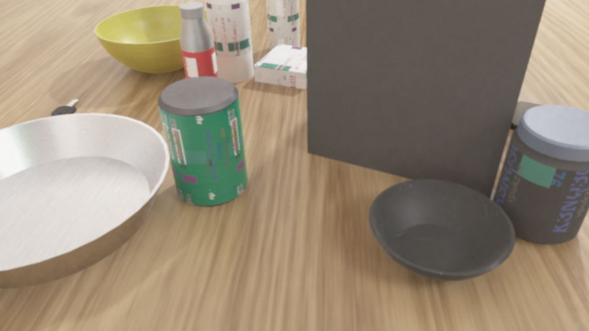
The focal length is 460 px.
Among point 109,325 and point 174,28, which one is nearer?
point 109,325

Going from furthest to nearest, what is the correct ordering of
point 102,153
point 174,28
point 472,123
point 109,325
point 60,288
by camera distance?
point 174,28 → point 102,153 → point 472,123 → point 60,288 → point 109,325

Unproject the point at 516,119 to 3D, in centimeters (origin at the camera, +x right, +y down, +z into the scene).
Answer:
(27.3, -5.7, 57.1)

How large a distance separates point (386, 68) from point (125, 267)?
295 millimetres

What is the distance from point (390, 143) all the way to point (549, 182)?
155 mm

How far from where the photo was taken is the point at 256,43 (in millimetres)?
825

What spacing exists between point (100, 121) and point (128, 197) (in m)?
0.114

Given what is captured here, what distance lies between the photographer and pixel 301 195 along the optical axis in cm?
47.4

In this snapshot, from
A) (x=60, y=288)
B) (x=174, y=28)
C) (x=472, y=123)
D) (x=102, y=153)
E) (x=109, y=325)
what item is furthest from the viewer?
(x=174, y=28)

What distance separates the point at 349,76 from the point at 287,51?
0.284 m

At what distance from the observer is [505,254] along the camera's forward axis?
35.5 cm

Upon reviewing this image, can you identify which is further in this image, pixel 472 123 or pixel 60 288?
pixel 472 123

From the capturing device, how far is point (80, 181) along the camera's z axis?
49.5cm

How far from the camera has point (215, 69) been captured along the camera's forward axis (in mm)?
621

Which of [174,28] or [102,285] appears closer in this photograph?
[102,285]

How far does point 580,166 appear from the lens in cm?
35.6

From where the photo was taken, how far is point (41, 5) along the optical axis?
3.445 ft

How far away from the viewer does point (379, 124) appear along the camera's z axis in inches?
18.59

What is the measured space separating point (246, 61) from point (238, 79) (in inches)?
1.14

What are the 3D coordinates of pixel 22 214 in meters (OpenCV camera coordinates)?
(-0.265, 0.048, 0.454)

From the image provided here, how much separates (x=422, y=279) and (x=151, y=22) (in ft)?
2.104

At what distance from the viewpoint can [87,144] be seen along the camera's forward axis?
1.750 feet

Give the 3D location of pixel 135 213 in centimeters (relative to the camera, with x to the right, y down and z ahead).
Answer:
(-13.4, 4.1, 39.1)
